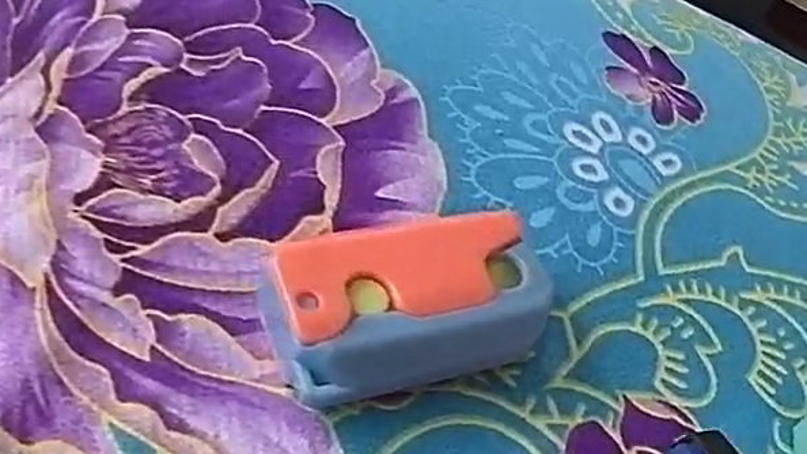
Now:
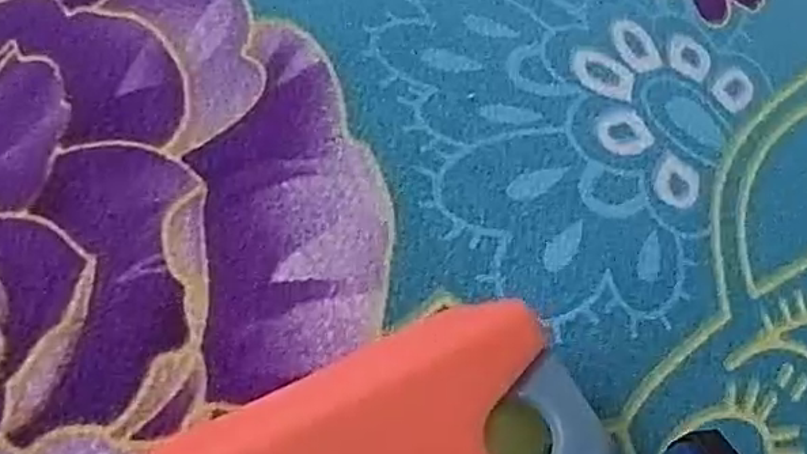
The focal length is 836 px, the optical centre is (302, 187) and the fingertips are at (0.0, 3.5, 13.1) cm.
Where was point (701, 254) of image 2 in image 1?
[628, 242]
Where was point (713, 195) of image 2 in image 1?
[642, 214]
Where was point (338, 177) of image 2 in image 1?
[418, 154]
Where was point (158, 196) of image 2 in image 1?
[317, 141]
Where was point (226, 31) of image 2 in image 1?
[363, 71]
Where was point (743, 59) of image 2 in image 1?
[679, 149]
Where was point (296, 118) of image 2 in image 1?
[399, 121]
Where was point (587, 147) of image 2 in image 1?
[565, 171]
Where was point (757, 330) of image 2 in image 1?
[661, 292]
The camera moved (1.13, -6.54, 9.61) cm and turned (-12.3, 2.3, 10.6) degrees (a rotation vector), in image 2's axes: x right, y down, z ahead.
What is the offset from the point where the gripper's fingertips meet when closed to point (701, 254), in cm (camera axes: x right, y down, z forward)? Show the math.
In image 1: (628, 242)
Lens distortion: significant, but it mostly cancels in the depth
With the camera's turn undone = (628, 242) rotated by (12.3, -2.3, -10.6) degrees = (583, 5)
Parallax in y = 5 - 254 = -249 px
Pixels from centre = 5 - 187 = -182 px
Depth = (focal length × move down - pixels from centre × move ahead) / parallax = (836 × (-6.54) - (-182) × 9.61) / (-249) = (-5467.44 - (-1749.02)) / (-249) = -3718.42 / (-249) = 14.9 cm
Right of the camera ≈ 7.8 cm
Down from the camera ≈ 1.3 cm
From the fingertips = (right, down, depth) - fingertips = (7.8, 1.3, 14.9) - (0.0, 3.5, 13.1) = (7.8, -2.2, 1.8) cm
Would closing now pinch that exact spot? no
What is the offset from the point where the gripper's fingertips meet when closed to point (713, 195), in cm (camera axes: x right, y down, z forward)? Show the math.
In image 1: (642, 214)
Lens distortion: significant, but it mostly cancels in the depth
With the camera's turn undone = (642, 214) rotated by (12.3, -2.3, -10.6) degrees = (594, -26)
Parallax in y = -26 - 195 = -221 px
Pixels from centre = -26 - 187 = -213 px
Depth = (focal length × move down - pixels from centre × move ahead) / parallax = (836 × (-6.54) - (-213) × 9.61) / (-221) = (-5467.44 - (-2046.93)) / (-221) = -3420.51 / (-221) = 15.5 cm
Right of the camera ≈ 8.3 cm
Down from the camera ≈ 0.2 cm
From the fingertips = (right, down, depth) - fingertips = (8.3, 0.2, 15.5) - (0.0, 3.5, 13.1) = (8.3, -3.3, 2.4) cm
Would closing now pinch that exact spot? no
